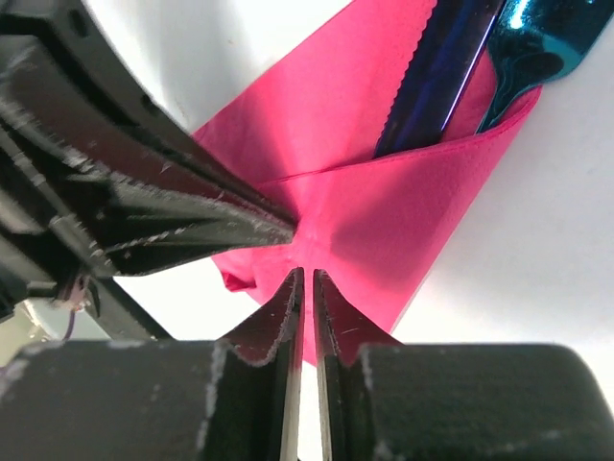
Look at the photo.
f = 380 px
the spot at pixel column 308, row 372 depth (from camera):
9.6 inches
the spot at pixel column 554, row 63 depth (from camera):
3.8 inches
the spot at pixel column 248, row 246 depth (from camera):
7.1 inches
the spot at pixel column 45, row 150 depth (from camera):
4.5 inches
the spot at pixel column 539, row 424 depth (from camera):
1.2 inches
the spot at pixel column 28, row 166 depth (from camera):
4.3 inches
